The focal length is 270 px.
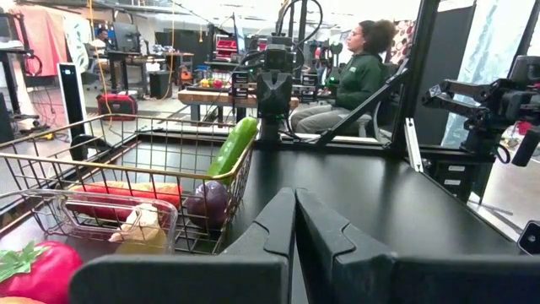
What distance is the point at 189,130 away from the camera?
83.4 centimetres

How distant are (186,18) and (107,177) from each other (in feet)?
17.058

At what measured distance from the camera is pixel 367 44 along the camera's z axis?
1.981 metres

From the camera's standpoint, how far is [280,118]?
2.474 feet

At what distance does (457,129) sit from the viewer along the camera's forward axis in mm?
2696

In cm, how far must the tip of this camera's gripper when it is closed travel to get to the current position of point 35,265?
25.2

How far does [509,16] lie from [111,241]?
3034 millimetres

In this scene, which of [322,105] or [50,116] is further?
[50,116]

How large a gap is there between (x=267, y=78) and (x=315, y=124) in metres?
1.367

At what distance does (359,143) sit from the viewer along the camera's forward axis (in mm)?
798

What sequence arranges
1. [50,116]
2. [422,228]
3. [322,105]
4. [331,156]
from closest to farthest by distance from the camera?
[422,228]
[331,156]
[322,105]
[50,116]

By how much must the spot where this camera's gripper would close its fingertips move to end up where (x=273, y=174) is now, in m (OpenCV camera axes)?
(-0.005, 0.025, 0.490)

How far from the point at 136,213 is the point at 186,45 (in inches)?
210.55

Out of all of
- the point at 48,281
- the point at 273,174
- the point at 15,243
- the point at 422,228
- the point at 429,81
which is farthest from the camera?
the point at 429,81

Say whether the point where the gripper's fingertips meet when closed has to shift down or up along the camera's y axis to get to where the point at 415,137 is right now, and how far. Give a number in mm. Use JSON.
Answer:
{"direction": "up", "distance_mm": 65}

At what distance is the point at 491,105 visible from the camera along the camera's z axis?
0.731m

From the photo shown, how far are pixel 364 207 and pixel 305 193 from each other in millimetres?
433

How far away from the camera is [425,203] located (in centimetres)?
52.3

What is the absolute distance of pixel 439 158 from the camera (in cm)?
75.5

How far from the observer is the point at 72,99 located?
2418 millimetres

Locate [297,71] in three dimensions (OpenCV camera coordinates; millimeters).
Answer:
(61, -197, 650)

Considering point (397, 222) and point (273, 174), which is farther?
point (273, 174)

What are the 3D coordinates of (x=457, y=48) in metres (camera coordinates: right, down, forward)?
(1.935, -1.098, 2.809)

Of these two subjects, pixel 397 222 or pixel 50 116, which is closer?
pixel 397 222

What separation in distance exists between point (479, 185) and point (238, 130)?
77.8 cm

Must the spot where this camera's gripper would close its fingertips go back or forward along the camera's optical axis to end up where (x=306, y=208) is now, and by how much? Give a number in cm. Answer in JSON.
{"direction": "back", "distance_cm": 2.4}

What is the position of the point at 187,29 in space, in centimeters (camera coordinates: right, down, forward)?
(-154.2, -229.7, 498.9)
